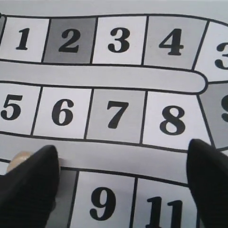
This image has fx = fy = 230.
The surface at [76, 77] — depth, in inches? 8.0 in
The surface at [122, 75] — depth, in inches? 7.8 in
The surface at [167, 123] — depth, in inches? 7.2 in
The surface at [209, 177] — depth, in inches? 3.8 in
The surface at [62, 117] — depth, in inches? 7.8 in
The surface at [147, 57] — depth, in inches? 7.8 in
